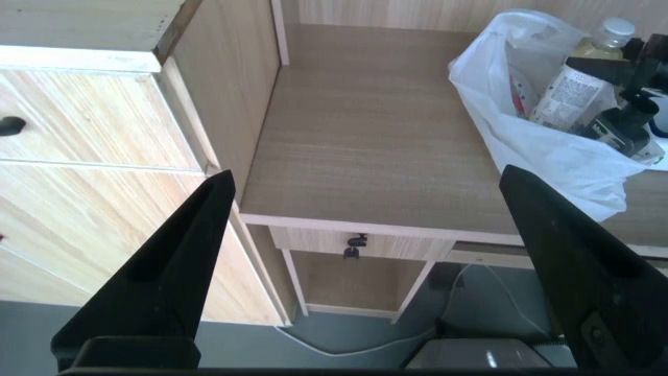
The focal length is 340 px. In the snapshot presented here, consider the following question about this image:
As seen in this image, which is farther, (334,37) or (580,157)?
(334,37)

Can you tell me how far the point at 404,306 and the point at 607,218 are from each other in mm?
536

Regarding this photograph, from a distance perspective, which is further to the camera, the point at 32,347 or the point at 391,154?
the point at 32,347

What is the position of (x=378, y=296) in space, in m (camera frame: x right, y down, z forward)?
(0.136, 0.289, 1.027)

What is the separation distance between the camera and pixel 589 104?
0.50m

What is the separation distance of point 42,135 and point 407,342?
100.4 centimetres

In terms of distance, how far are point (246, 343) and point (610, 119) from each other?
1.01 meters

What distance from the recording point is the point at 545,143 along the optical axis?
1.466ft

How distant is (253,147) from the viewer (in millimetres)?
533

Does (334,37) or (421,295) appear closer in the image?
(334,37)

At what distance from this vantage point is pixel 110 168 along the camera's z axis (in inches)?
15.61

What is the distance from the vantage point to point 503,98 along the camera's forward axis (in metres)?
0.58

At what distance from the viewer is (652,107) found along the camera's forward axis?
0.42 metres

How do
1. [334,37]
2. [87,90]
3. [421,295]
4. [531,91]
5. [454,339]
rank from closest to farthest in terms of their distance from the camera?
1. [87,90]
2. [531,91]
3. [334,37]
4. [454,339]
5. [421,295]

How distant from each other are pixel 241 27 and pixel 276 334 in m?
0.89

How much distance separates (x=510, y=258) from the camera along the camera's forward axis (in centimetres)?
56.9

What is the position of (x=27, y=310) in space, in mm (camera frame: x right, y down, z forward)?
(-971, 359, 1124)

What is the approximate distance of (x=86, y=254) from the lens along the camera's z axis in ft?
2.09

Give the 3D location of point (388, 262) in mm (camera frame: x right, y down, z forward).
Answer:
(175, 202, 1083)

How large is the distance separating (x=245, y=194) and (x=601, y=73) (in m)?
0.50

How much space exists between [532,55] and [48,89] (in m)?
0.69

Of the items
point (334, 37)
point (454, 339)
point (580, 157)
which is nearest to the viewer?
point (580, 157)

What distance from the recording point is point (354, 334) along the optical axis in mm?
1065
